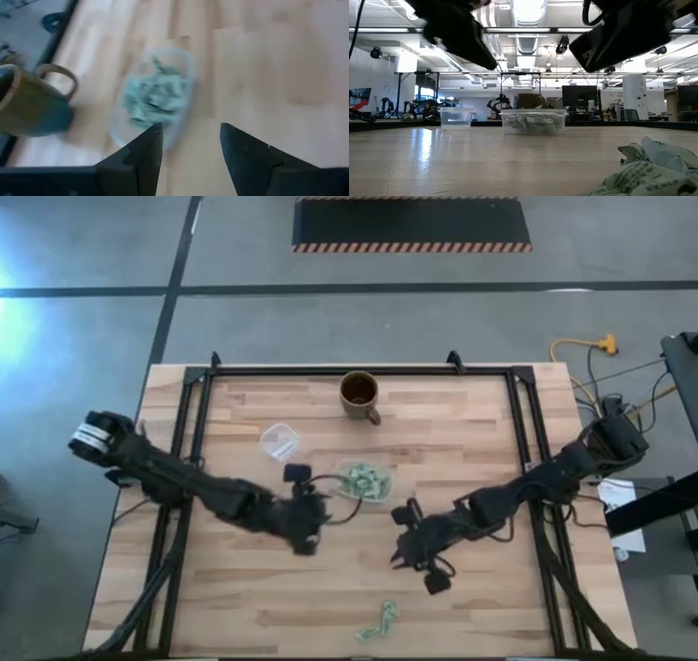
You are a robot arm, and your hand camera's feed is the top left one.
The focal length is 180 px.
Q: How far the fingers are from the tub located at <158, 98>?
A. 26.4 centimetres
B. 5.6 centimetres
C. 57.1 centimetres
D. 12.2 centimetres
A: D
